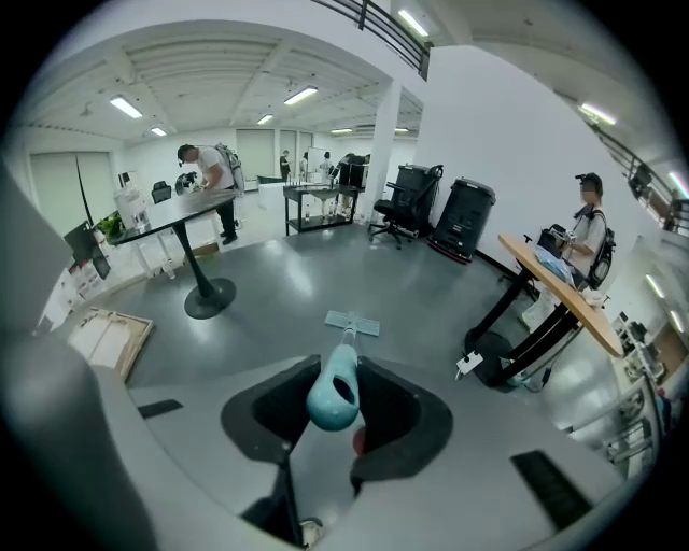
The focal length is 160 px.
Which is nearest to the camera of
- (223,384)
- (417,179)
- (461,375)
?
(223,384)

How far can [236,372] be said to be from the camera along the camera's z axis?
2.240 feet

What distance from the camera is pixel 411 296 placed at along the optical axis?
4.412ft

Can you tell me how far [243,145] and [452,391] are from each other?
6665mm

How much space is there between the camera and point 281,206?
11.952 feet

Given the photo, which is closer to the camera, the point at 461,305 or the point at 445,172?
the point at 461,305

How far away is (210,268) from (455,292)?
96.04 inches

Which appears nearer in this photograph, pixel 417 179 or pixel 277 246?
pixel 277 246

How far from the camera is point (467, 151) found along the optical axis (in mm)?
1815

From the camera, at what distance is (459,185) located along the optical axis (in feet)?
5.641

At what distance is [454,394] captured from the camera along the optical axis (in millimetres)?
700

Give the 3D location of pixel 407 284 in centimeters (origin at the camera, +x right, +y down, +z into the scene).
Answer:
(58.9, 8.4, 147.1)

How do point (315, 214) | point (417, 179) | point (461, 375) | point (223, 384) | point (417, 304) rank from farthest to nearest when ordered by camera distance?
point (315, 214)
point (417, 179)
point (417, 304)
point (461, 375)
point (223, 384)

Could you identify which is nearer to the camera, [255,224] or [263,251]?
[263,251]

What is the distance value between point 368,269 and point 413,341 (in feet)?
2.670

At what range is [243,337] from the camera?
850mm

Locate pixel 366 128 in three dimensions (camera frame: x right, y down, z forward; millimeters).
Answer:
(677, -4588, 4021)

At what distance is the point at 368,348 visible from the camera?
92.2 centimetres

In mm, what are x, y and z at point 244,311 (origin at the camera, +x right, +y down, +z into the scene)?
(-684, 245, 1000)

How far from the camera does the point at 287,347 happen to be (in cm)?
85.9

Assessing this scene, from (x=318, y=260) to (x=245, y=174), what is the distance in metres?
4.961

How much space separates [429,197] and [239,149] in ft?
17.841

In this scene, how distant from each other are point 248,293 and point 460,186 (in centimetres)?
266.7
